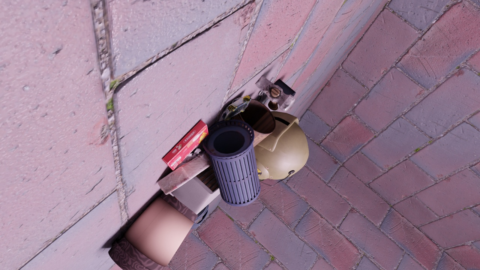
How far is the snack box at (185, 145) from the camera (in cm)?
85.3
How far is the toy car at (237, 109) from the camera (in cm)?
94.9
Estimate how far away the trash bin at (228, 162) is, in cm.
99.4
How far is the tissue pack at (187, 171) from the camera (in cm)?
96.8
